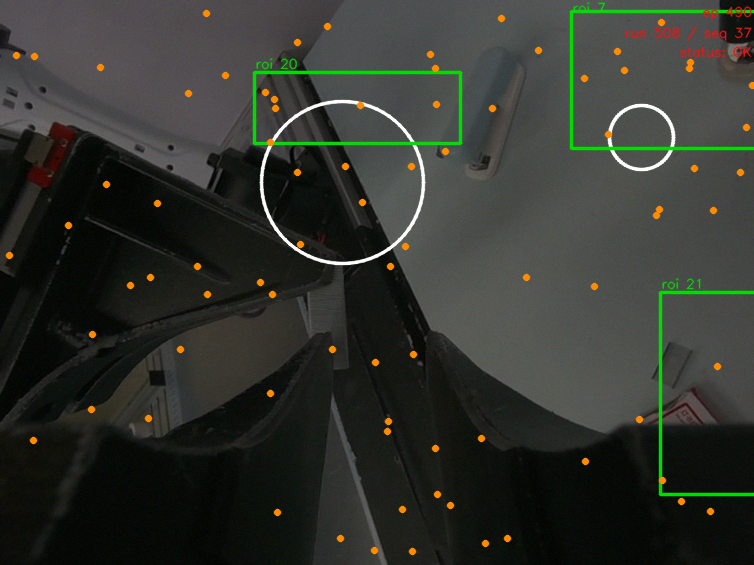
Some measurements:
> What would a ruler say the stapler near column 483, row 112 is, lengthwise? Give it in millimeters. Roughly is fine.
The length of the stapler near column 483, row 112 is about 106 mm.
